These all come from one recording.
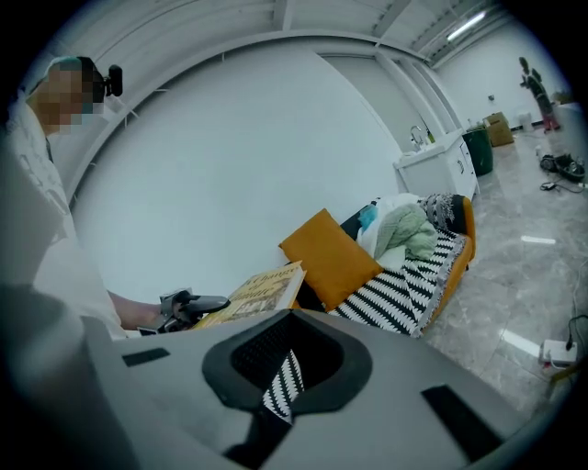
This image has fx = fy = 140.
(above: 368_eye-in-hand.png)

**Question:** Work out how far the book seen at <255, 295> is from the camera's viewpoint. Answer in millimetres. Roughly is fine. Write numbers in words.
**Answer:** Two hundred twenty-eight millimetres.

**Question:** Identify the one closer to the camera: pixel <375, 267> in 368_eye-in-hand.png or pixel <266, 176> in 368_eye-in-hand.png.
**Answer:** Pixel <375, 267> in 368_eye-in-hand.png.

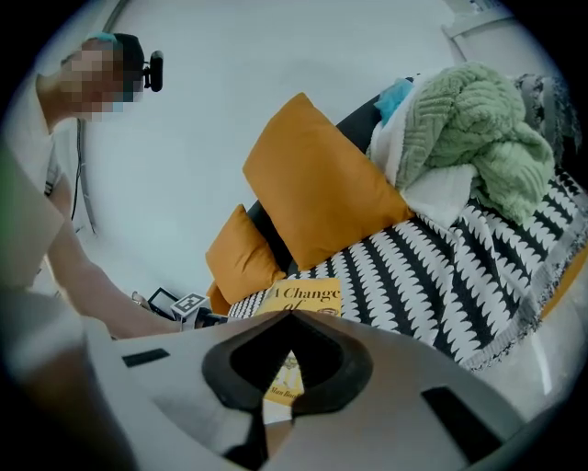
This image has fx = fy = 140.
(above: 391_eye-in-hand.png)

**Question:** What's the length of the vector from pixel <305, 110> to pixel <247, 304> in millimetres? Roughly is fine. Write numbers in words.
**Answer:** Seven hundred twenty-five millimetres.

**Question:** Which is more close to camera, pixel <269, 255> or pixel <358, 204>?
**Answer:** Pixel <358, 204>.

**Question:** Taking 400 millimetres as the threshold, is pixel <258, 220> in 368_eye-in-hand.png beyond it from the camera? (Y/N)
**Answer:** Y.

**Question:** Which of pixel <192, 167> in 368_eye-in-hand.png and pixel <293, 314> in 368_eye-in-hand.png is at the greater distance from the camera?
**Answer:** Pixel <192, 167> in 368_eye-in-hand.png.

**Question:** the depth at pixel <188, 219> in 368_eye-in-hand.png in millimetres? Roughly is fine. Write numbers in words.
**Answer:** Seven hundred forty-three millimetres.

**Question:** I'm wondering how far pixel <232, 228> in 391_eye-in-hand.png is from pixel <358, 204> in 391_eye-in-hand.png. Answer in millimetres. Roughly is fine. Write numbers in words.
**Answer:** Four hundred forty-three millimetres.

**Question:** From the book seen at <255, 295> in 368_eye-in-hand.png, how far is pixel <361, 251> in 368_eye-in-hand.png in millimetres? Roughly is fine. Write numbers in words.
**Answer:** Five hundred seventy-seven millimetres.

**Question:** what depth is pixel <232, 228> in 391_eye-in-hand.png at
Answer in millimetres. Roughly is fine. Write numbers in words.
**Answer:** Five hundred seven millimetres.

